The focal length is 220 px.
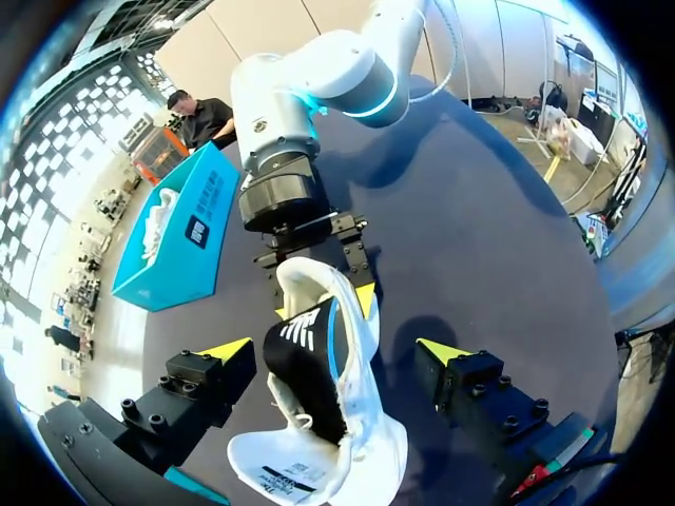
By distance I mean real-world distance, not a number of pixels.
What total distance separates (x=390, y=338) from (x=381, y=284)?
0.071m

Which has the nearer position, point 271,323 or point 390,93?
point 390,93

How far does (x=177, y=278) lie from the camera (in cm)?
31.4

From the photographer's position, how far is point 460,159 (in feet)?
1.059

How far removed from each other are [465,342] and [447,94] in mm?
618

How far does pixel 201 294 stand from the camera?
14.77 inches

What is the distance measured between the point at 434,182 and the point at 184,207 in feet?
1.470

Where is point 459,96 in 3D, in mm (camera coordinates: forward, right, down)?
(1439, 1163, -1523)

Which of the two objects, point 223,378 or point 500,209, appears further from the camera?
point 500,209

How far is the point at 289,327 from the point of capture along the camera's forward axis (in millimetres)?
167

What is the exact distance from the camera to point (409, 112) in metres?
0.437

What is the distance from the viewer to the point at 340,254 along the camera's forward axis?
1.048 feet

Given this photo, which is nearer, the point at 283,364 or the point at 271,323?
the point at 283,364

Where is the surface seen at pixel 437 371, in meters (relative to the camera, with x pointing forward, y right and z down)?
(0.074, 0.041, 0.045)

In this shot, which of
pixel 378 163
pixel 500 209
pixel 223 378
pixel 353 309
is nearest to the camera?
pixel 223 378

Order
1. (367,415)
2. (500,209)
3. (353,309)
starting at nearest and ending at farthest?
1. (367,415)
2. (353,309)
3. (500,209)

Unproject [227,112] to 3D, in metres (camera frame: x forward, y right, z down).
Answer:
(1.352, -0.868, -1.172)

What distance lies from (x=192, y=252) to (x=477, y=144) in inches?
22.57

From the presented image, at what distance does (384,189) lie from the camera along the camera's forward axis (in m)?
0.348

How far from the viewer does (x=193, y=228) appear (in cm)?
36.2

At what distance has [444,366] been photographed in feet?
0.231

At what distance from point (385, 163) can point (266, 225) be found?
0.927ft

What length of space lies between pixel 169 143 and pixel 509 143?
3.728 metres
